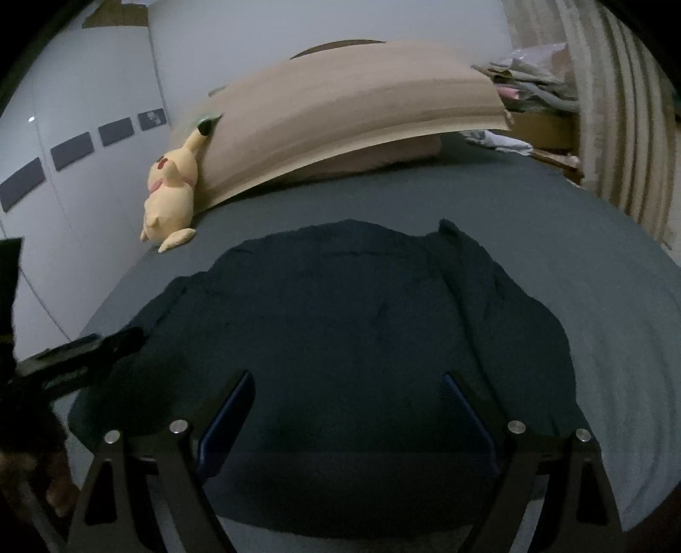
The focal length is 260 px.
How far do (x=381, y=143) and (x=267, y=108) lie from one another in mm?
344

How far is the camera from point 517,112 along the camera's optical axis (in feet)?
2.785

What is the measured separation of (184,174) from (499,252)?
0.770 m

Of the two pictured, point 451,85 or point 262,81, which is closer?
point 451,85

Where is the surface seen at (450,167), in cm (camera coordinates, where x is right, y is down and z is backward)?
(29.5, -36.9, -63.5)

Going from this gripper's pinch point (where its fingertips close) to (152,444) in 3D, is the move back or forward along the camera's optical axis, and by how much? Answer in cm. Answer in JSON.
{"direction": "back", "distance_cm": 7.2}

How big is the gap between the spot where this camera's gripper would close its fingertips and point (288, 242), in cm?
20.2

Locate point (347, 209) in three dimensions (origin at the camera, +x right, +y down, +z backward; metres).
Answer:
(0.002, -0.176, -0.498)

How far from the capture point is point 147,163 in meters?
1.137

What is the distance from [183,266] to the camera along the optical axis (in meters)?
0.460

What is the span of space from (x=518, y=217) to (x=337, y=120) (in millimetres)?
486

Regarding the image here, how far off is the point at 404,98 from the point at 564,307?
0.589 m

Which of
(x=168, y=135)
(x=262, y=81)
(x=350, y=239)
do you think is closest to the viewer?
(x=350, y=239)

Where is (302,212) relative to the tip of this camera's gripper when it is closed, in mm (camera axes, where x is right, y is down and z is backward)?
(-95, -219, -401)

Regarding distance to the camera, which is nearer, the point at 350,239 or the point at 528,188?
the point at 350,239

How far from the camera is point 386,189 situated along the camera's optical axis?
1.819 feet

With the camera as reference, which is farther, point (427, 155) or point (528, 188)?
point (427, 155)

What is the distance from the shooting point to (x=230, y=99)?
0.612 m

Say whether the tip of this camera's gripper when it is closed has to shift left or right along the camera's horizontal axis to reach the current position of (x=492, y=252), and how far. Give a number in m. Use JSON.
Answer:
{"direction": "right", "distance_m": 0.205}

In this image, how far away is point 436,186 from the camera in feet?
1.745

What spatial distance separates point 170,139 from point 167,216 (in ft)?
1.627

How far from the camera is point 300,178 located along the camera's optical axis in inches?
27.96

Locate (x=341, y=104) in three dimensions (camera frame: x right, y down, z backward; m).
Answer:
(-0.013, -0.490, -0.530)

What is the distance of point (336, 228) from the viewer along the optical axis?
29.4 centimetres

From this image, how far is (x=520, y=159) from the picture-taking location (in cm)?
68.3

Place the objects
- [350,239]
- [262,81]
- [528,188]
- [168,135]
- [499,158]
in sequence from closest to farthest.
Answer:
[350,239] < [528,188] < [262,81] < [499,158] < [168,135]

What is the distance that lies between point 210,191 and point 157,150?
115.5 centimetres
